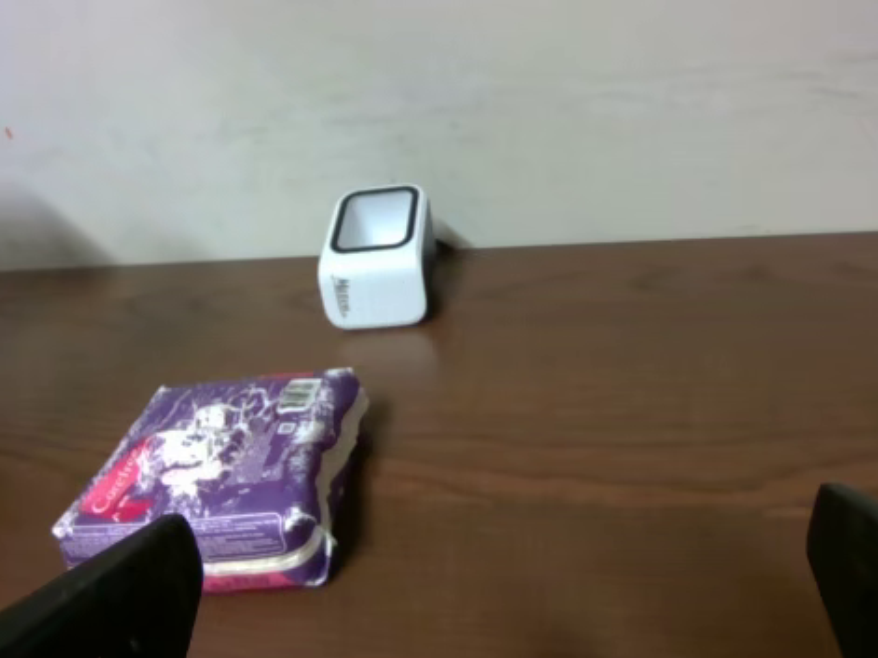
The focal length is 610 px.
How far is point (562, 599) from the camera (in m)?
0.28
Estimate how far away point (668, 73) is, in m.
0.52
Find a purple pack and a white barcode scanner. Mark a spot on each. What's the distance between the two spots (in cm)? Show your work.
Purple pack: at (233, 453), depth ≈ 30.0 cm
White barcode scanner: at (377, 250), depth ≈ 49.4 cm
Difference in the image plane ≈ 13.2 cm
Depth difference = 49.4 − 30.0 = 19.4 cm
Total distance = √(difference in the image plane² + depth difference²) = √(13.2² + 19.4²) = 23.5 cm
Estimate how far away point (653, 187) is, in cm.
56.9
